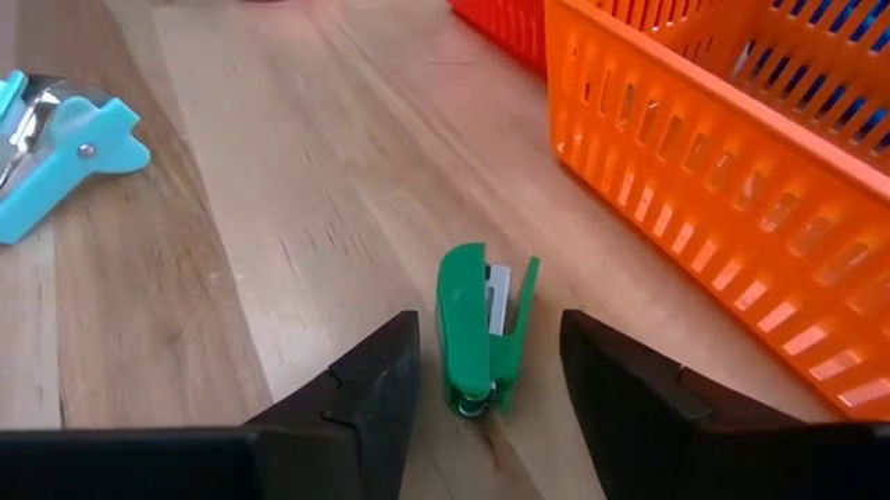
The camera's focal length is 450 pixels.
Of two statements, 'the teal staple remover is left of the centre' and 'the teal staple remover is right of the centre', which is false, the second or the first?
Answer:
the second
If a vertical crop line were drawn between the teal staple remover and the green stapler, which side, left or right, should you keep to retain the teal staple remover?
Answer:
left
After turning the picture upside down, would the green stapler end up nearer the bottom edge than the teal staple remover?
Answer:
no
